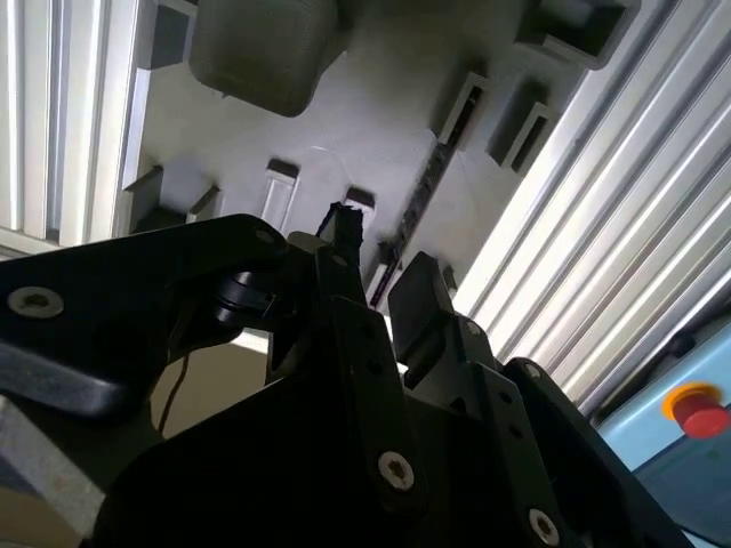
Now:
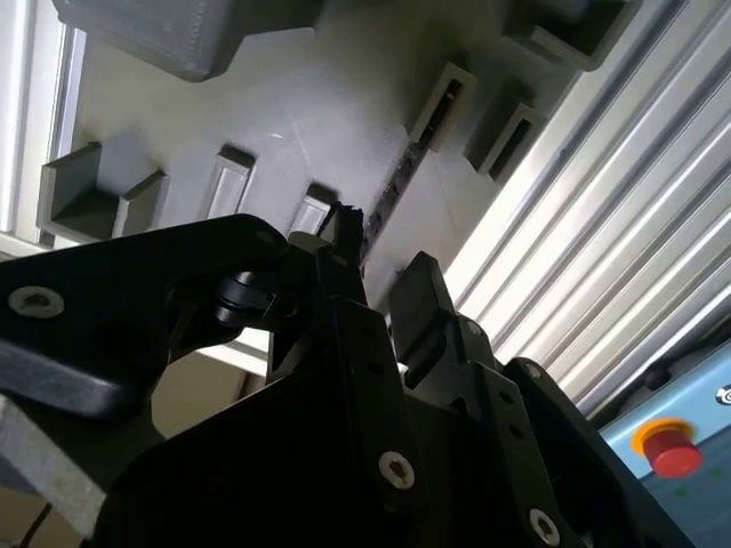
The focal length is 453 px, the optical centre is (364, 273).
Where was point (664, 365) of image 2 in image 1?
[688, 333]
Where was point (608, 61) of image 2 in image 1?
[613, 59]
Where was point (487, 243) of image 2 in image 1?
[512, 231]
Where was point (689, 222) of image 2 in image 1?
[700, 197]
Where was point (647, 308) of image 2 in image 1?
[666, 281]
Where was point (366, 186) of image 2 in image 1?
[398, 186]
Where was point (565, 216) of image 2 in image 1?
[583, 200]
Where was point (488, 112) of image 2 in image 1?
[506, 112]
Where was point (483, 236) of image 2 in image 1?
[508, 225]
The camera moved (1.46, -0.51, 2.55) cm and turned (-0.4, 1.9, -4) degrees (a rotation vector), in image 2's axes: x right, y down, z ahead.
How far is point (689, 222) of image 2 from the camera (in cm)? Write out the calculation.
In image 1: (700, 197)
Lens distortion: small
Corrected for the turn = (700, 197) rotated by (0.4, -1.9, 4) degrees = (682, 218)
Disparity in x = 682 - 689 = -7 px, too small to triangulate
Estimated depth ≈ 25.0 cm
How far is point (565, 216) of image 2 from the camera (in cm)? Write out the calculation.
In image 1: (583, 200)
Lens distortion: small
Corrected for the turn = (583, 200) rotated by (0.4, -1.9, 4) degrees = (570, 213)
Disparity in x = 570 - 565 = 5 px, too small to triangulate
Estimated depth ≈ 25.0 cm
